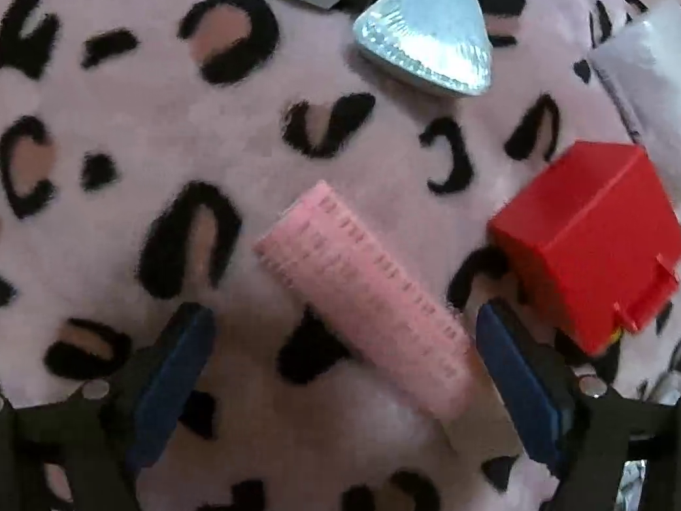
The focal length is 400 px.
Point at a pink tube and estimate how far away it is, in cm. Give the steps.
Pixel: (362, 302)
Edges: (370, 362), (433, 299)
Span in pixels = √((433 − 370)² + (362 − 299)²) = 89 px
True span ≈ 2.5 cm
Distance = focal length × true span / span in pixels = 400 × 2.5 / 89 = 11.2 cm
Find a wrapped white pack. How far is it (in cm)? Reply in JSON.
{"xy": [669, 92], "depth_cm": 11.8}
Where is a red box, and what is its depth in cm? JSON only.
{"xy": [585, 231], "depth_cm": 9.6}
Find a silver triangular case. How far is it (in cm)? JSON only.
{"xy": [427, 34], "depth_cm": 11.0}
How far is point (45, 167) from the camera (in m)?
0.096
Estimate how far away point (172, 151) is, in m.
0.105
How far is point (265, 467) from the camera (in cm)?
10.0
